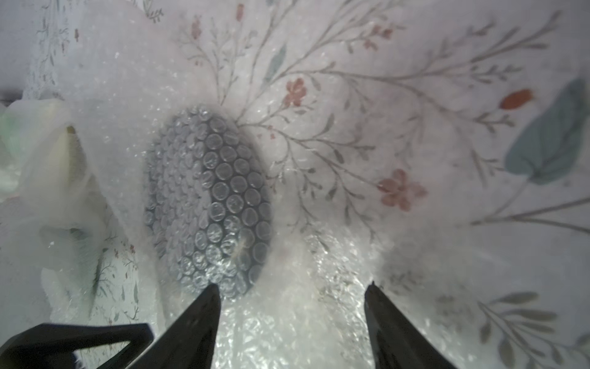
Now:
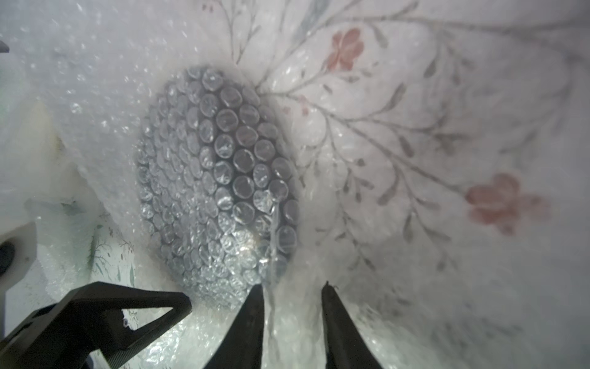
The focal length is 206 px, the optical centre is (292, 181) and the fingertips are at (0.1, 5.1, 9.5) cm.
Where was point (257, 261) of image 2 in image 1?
[241, 253]
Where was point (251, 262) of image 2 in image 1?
[237, 255]
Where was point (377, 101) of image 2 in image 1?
[318, 126]
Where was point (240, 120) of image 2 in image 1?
[224, 141]
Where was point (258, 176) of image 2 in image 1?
[237, 184]
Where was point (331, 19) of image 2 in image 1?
[284, 72]
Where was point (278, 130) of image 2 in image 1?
[252, 152]
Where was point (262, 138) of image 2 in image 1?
[239, 157]
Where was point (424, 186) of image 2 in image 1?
[353, 183]
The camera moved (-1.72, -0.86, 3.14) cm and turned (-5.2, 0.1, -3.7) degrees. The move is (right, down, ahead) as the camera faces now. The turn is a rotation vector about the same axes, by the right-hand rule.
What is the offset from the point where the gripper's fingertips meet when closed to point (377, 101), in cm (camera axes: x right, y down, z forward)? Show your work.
Match in image 1: (318, 126)
Lens distortion: small
With the camera's turn undone = (318, 126) rotated by (5.2, -0.1, 3.7) degrees = (323, 107)
Parallax in x = 323 - 377 = -54 px
Pixels from centre = 323 - 292 = 31 px
Depth = (focal length · move right - pixels from centre · move ahead) / parallax = (206 · (-1.72) - 31 · 3.14) / (-54) = (-354.32 - 97.34) / (-54) = -451.66 / (-54) = 8.4 cm
Right of the camera ≈ 3.4 cm
Down from the camera ≈ -3.0 cm
From the fingertips = (right, down, depth) - fingertips = (3.4, -3.0, 8.4) - (0.1, 5.1, 9.5) = (3.3, -8.1, -1.1) cm
If I closed now, would that point be between the fingertips? no
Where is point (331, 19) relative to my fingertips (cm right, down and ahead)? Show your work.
Match in image 1: (284, 72)
Lens distortion: small
With the camera's turn undone = (284, 72) rotated by (5.2, -0.1, 3.7) degrees = (291, 46)
Parallax in x = 291 - 331 = -40 px
Pixels from centre = 291 - 292 = -1 px
Depth = (focal length · move right - pixels from centre · move ahead) / parallax = (206 · (-1.72) - (-1) · 3.14) / (-40) = (-354.32 - (-3.14)) / (-40) = -351.18 / (-40) = 8.8 cm
Right of the camera ≈ 1.7 cm
Down from the camera ≈ -6.4 cm
From the fingertips = (right, down, depth) - fingertips = (1.7, -6.4, 8.8) - (0.1, 5.1, 9.5) = (1.6, -11.5, -0.7) cm
If I closed now, would that point be between the fingertips? no
